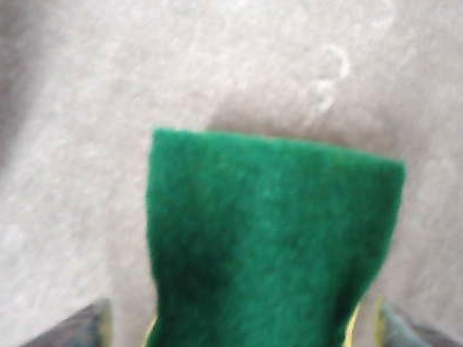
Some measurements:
Query: How far must the fingertips go to be at the sponge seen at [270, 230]?
Result: Roughly 0.022 m
